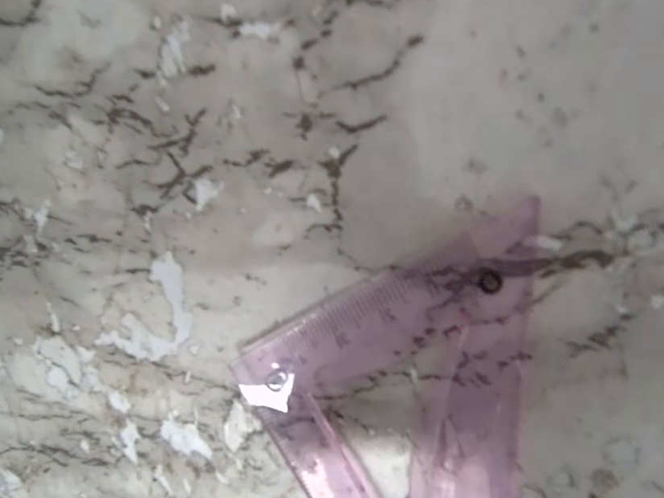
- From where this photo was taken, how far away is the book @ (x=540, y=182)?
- The camera can't see the book from here.
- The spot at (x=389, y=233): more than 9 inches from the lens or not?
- no
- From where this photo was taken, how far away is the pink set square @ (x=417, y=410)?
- 4.2 inches
